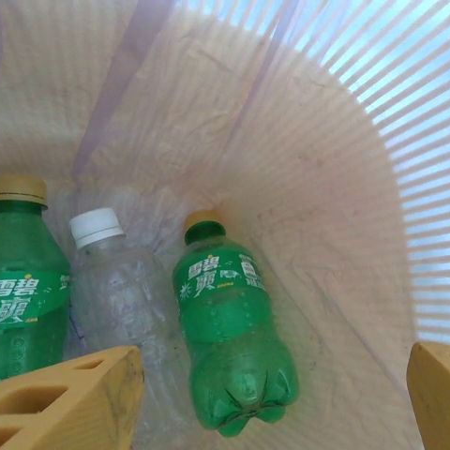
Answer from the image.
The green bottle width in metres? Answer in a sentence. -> A grasp on the green bottle requires a jaw opening of about 0.057m.
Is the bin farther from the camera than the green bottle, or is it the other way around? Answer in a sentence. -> Of the bin and the green bottle, the more remote from the camera is the green bottle.
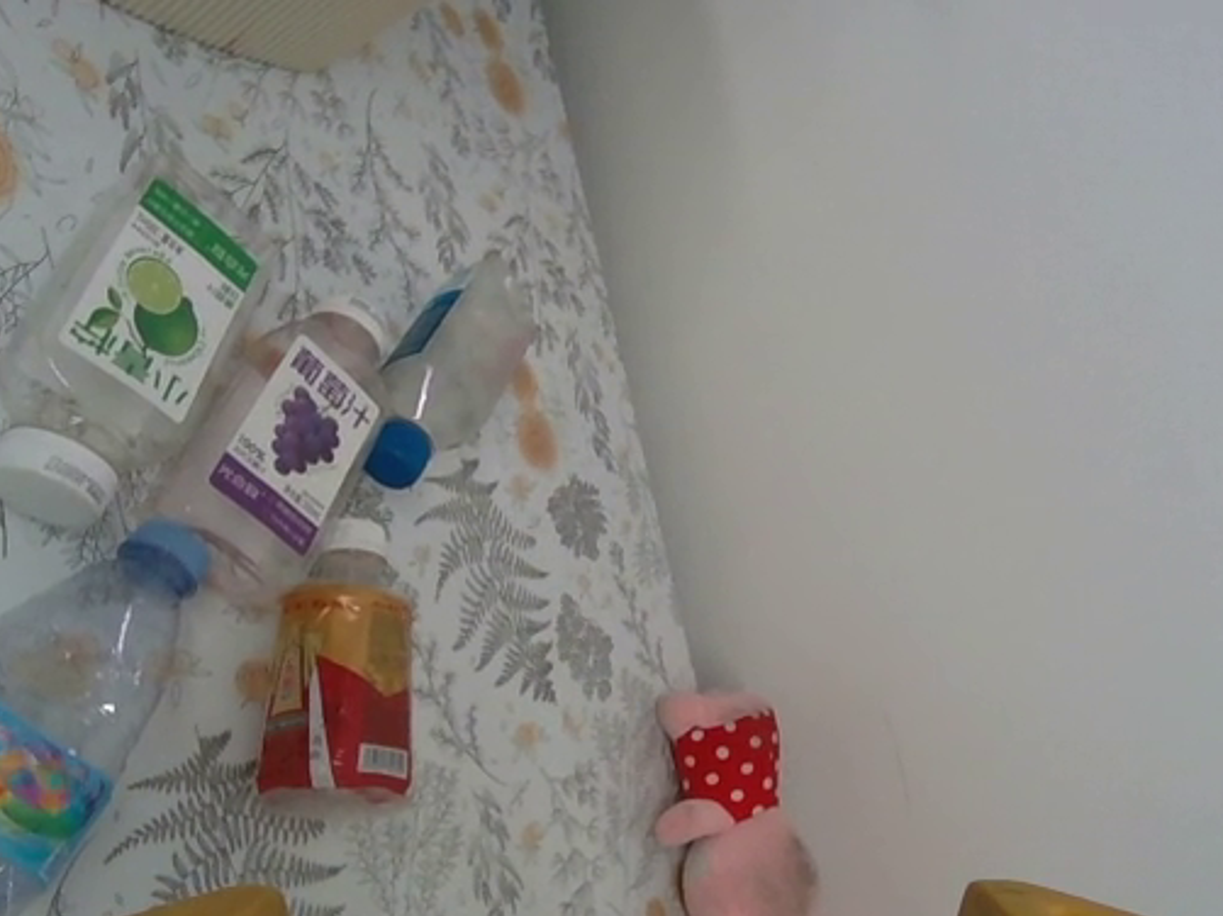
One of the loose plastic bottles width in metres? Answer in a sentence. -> A grasp on one of the loose plastic bottles requires a jaw opening of about 0.056m.
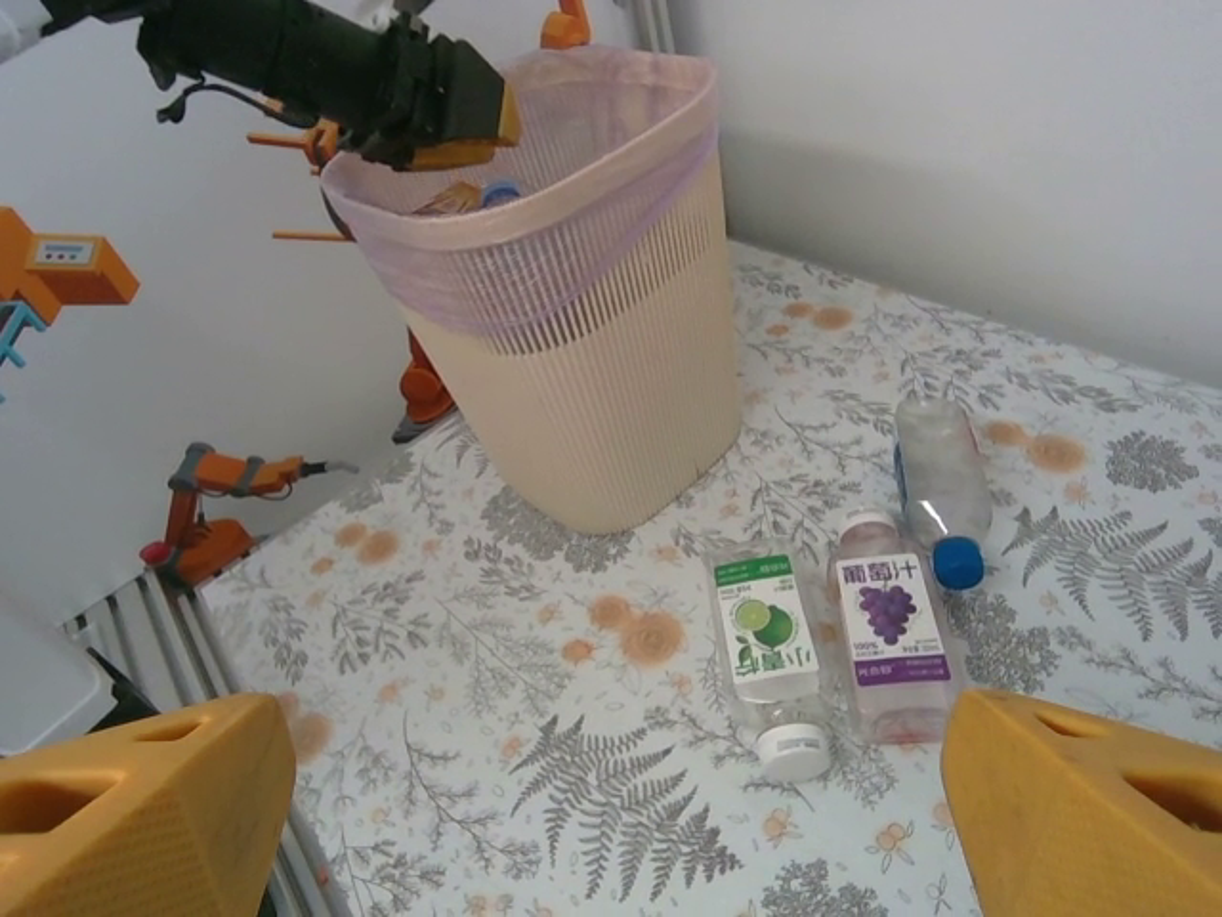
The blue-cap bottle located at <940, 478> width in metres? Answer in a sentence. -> A grasp on the blue-cap bottle located at <940, 478> requires a jaw opening of about 0.058m.
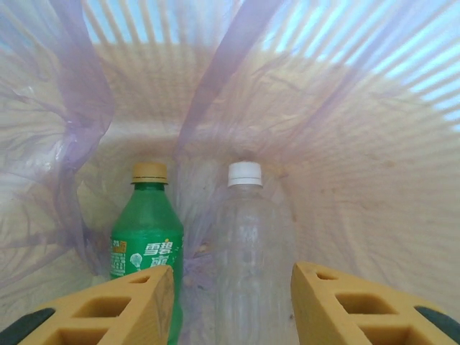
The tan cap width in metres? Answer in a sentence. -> A grasp on the tan cap requires a jaw opening of about 0.016m.
